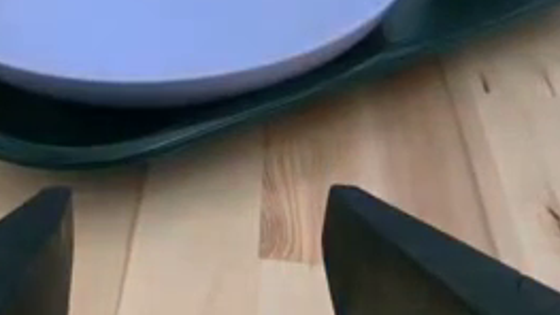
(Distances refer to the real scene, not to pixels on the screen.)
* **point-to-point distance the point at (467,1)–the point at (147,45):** 6.7 inches
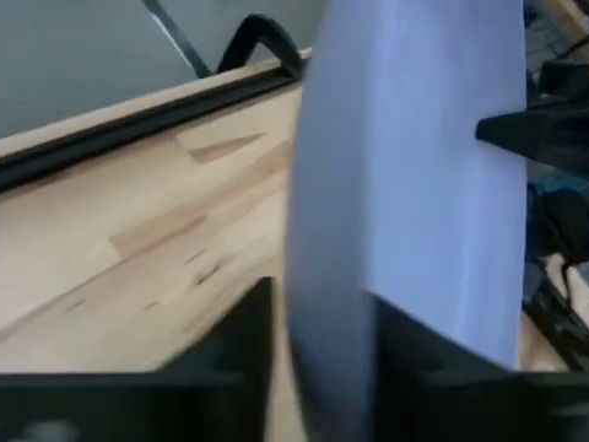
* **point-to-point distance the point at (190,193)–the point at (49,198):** 4.9 inches
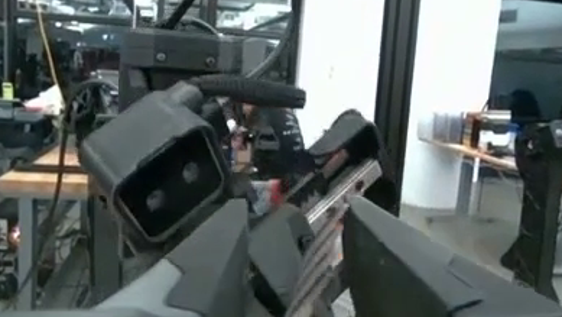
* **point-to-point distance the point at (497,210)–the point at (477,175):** 20.6 inches
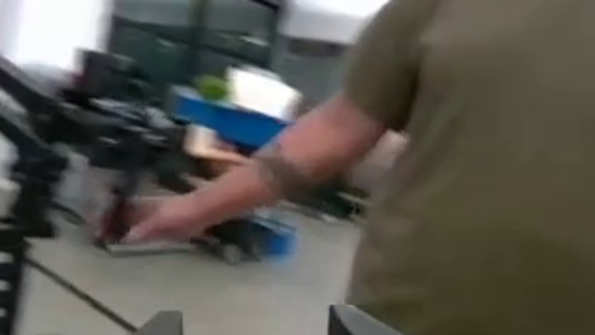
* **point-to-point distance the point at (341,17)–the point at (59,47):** 106.5 inches
